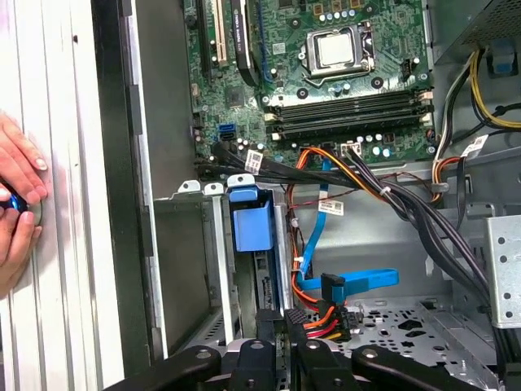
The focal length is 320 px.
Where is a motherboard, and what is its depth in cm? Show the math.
Pixel: (291, 75)
Opposite edges: (190, 82), (431, 82)
Size in pixels = 431 − 190 = 241 px
Real size ≈ 25.2 cm
Distance = focal length × real size ÷ size in pixels = 320 × 25.2 ÷ 241 = 33.5 cm
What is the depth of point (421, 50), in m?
0.322
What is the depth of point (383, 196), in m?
0.274
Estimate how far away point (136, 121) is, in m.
0.205
